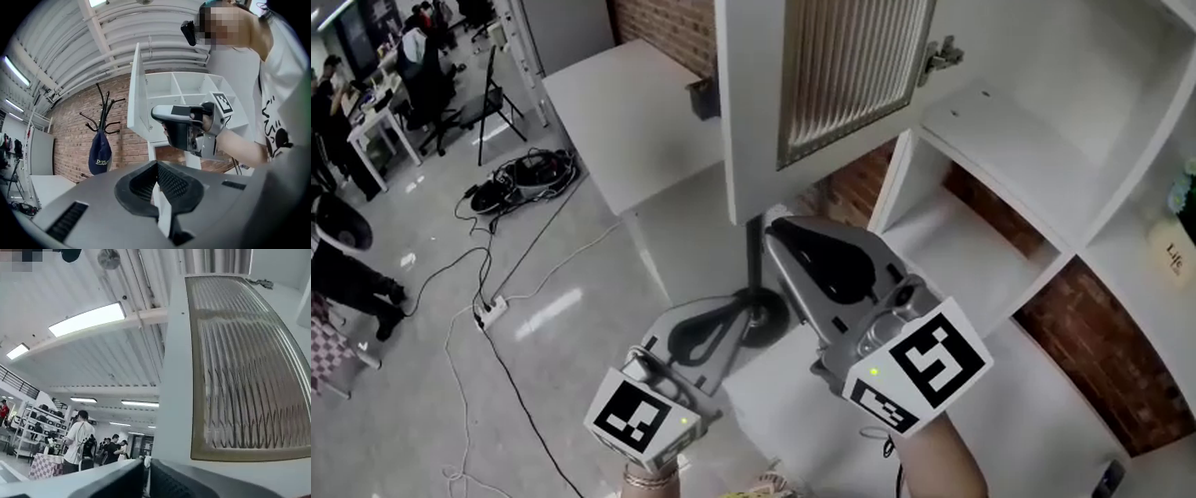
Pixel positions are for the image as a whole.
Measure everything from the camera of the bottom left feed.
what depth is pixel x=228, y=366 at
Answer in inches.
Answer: Pixel x=228, y=366 sits about 7.6in away.
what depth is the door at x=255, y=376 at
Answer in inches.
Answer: The door at x=255, y=376 sits about 6.8in away.
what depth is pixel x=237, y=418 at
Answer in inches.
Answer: Pixel x=237, y=418 sits about 5.7in away.
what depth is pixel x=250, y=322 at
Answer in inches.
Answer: Pixel x=250, y=322 sits about 9.7in away.
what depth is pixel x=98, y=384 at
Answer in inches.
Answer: Pixel x=98, y=384 sits about 137.8in away.
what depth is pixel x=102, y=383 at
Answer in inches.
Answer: Pixel x=102, y=383 sits about 136.3in away.
